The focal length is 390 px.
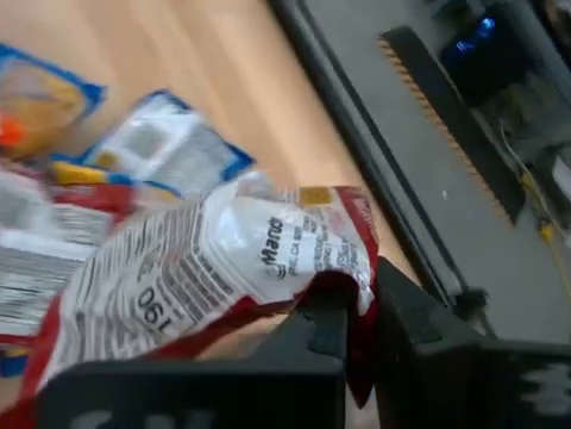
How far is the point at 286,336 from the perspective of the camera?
0.211ft

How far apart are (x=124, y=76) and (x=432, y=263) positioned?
1.373 feet

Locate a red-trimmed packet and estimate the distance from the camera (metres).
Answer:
[208,280], 0.092 metres

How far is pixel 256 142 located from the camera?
1.419 ft

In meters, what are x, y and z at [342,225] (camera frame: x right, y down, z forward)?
(0.015, 0.003, 0.099)

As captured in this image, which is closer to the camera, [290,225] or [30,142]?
[290,225]

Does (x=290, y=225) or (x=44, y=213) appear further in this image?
(x=44, y=213)

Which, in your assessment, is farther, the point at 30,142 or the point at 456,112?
the point at 456,112

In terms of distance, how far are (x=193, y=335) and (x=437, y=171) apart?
7.438 ft

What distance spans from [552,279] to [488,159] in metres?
0.893

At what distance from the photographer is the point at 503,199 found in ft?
7.978

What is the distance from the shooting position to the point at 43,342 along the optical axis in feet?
0.349

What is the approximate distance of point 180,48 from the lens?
42.5cm

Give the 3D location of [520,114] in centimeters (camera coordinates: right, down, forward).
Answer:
(188.8, -79.9, 295.8)

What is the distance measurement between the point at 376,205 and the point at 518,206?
97.45 inches

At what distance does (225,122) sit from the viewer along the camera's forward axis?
0.420 meters

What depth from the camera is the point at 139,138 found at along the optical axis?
0.310 meters

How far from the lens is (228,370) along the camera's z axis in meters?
0.036
